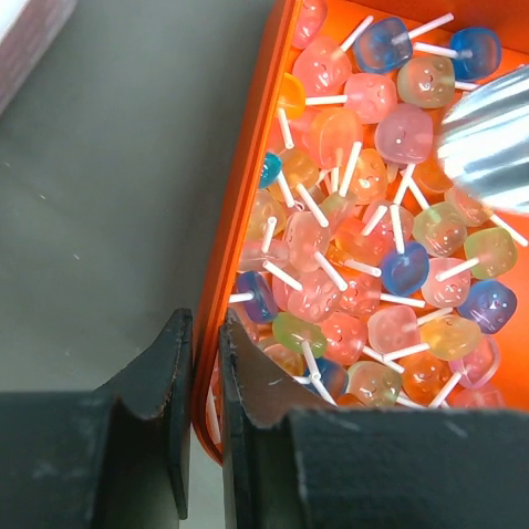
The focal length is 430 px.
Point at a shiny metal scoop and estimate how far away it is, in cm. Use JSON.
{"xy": [496, 135], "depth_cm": 16.1}
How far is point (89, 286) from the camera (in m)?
0.18
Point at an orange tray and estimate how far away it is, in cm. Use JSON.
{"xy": [520, 20], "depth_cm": 16.9}
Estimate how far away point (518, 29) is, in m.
0.17
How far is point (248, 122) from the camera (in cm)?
15.3
